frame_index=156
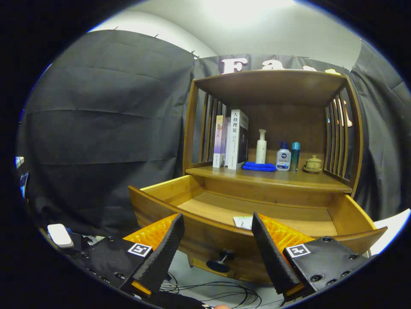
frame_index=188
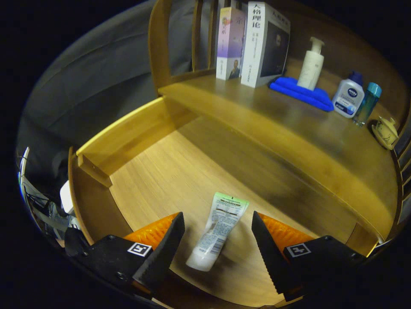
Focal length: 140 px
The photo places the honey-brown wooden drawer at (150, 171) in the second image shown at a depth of 253 mm.
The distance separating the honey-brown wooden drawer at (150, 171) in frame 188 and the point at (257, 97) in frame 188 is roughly 244 mm.
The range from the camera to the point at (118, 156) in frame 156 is 786 mm.
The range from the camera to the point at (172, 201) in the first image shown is 399 mm.
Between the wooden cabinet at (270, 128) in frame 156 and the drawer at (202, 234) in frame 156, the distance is 646 mm.
